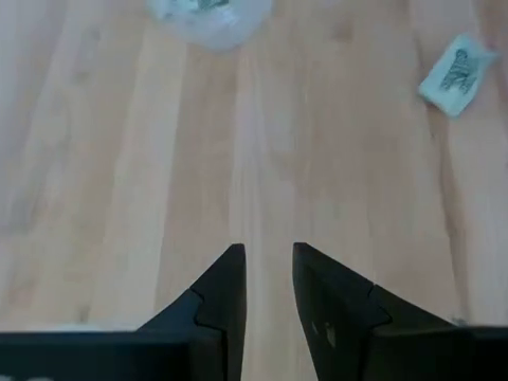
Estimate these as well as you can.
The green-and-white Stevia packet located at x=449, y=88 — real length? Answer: close to 5.3cm
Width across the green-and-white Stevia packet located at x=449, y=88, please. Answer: Something like 3.2cm.
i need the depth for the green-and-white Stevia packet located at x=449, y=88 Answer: Around 23.6cm.
